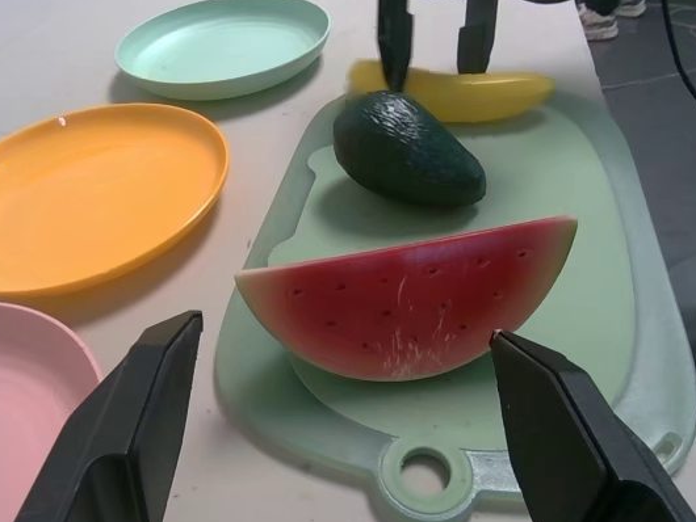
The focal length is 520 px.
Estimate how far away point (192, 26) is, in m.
0.498
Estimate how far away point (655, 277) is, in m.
0.231
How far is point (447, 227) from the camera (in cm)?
26.6
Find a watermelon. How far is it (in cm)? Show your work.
Position in the image: (407, 310)
Edges: (273, 334), (551, 286)
Size in pixels = sqrt((551 - 273)^2 + (334 - 286)^2) = 282 px
Actual size ≈ 9.9 cm
Depth = focal length * actual size / size in pixels = 520 * 9.9 / 282 = 18.3 cm
